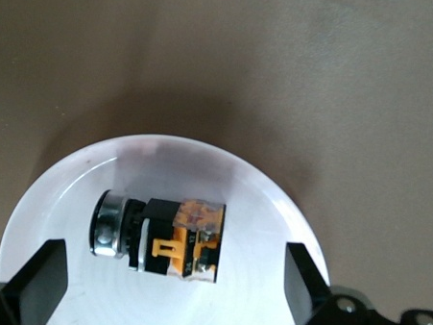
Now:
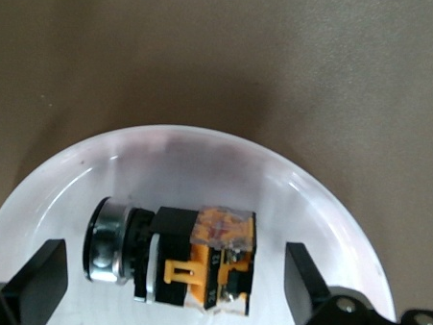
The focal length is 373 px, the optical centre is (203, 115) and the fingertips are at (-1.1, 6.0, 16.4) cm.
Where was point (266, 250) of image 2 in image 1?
[234, 233]
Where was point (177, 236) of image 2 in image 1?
[163, 221]
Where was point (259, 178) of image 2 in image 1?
[230, 178]
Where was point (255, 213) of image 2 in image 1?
[226, 205]
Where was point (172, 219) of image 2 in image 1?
[159, 208]
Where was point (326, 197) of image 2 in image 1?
[281, 194]
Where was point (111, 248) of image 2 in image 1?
[112, 229]
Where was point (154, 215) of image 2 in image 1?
[145, 205]
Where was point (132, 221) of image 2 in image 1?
[128, 209]
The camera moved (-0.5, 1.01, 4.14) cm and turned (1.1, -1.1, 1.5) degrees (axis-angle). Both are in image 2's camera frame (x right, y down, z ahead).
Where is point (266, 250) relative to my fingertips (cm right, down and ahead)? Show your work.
In image 1: (234, 233)
Lens distortion: small
With the camera's turn undone = (234, 233) rotated by (-1.1, 1.1, -1.5) degrees = (245, 240)
Disparity in x = 245 − 266 = -21 px
Pixels from centre = 245 − 203 = 42 px
Depth = (focal length × move right − pixels from centre × move ahead) ÷ disparity = (373 × (-0.5) − 42 × 4.14) ÷ (-21) = (-186.5 − 173.88) ÷ (-21) = -360.38 ÷ (-21) = 17.2 cm
Right of the camera = (x − centre x) × depth ÷ focal length = (266 − 203) × 17.2 ÷ 373 = 2.9 cm
Down from the camera = (y − centre y) × depth ÷ focal length = (250 − 115) × 17.2 ÷ 373 = 6.2 cm
From the fingertips = (right, down, depth) − fingertips = (2.9, 6.2, 17.2) − (-1.1, 6.0, 16.4) = (4.0, 0.2, 0.8) cm
Between the fingers? maybe
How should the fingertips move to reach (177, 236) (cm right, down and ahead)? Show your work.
In image 1: (163, 221)
Lens distortion: small
With the camera's turn undone = (163, 221) rotated by (-1.1, 1.1, -1.5) degrees = (173, 230)
Disparity in y = 230 − 236 = -6 px, too small to triangulate
Depth ≈ 13.8 cm
Right of the camera = (x − centre x) × depth ÷ focal length = (177 − 203) × 13.8 ÷ 373 = -1.0 cm
Down from the camera = (y − centre y) × depth ÷ focal length = (236 − 115) × 13.8 ÷ 373 = 4.5 cm
From the fingertips = (right, down, depth) − fingertips = (-1.0, 4.5, 13.8) − (-1.1, 6.0, 16.4) = (0.1, -1.5, -2.6) cm
Between the fingers? maybe
